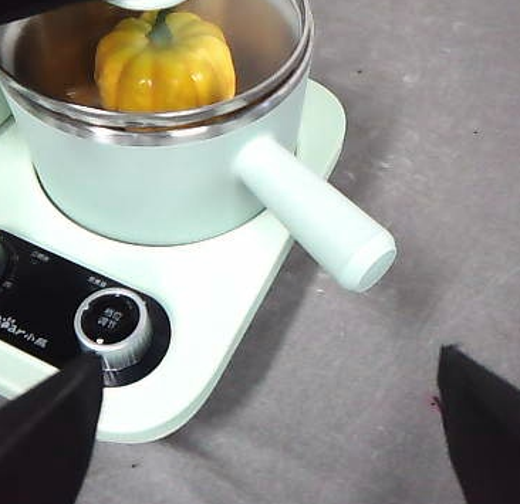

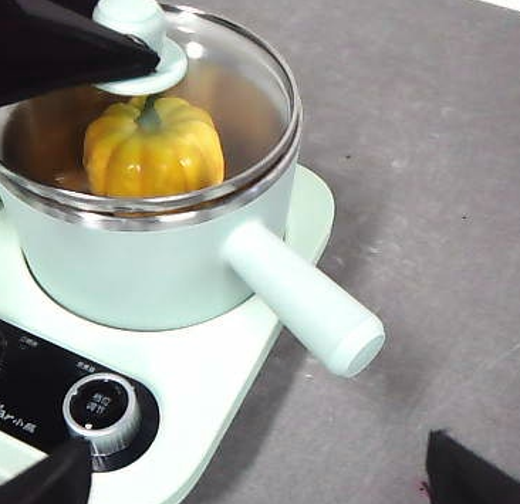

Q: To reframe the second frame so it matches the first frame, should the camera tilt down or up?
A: down
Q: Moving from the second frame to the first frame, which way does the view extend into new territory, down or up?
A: down
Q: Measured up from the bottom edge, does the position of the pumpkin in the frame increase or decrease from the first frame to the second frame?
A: decrease
